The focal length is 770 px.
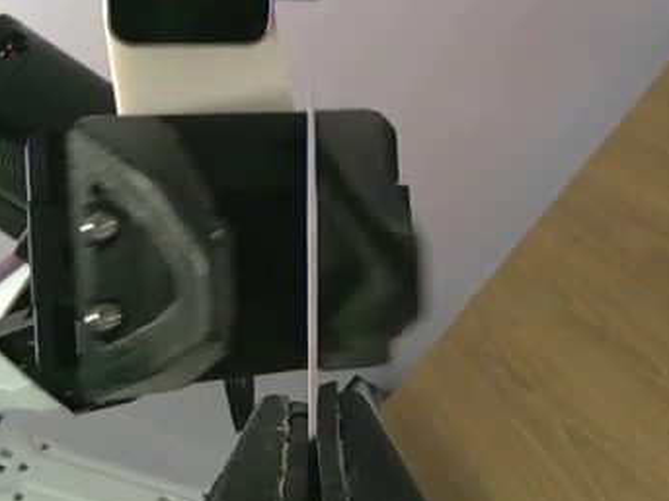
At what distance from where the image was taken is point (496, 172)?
771mm

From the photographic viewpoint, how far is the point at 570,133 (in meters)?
0.771

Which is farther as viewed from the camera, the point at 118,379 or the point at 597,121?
the point at 597,121

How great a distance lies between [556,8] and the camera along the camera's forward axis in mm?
728

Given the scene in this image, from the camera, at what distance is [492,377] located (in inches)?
26.03

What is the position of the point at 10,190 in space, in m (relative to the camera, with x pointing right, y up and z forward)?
(-0.114, 0.021, 0.263)

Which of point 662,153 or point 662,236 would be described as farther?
point 662,153

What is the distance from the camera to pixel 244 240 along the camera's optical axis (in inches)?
7.60

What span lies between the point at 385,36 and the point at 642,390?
1.248ft

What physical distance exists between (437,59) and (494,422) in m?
0.334

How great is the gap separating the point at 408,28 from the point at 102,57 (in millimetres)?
284

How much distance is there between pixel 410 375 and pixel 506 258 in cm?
14.8

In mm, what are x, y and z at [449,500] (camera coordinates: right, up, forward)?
(89, -193, 617)

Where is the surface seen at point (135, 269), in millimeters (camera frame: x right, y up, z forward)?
(-44, -4, 168)

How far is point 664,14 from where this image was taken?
74.9 centimetres

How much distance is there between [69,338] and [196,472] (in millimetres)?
673

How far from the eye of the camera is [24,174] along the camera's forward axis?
0.255m

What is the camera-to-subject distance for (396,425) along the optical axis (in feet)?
2.407

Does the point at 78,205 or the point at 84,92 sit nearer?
the point at 78,205

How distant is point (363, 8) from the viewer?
27.34 inches

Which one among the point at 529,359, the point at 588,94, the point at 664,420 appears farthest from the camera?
the point at 588,94

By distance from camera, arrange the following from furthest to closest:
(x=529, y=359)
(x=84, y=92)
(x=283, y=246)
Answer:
(x=529, y=359)
(x=84, y=92)
(x=283, y=246)

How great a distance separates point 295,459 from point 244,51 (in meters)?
0.142
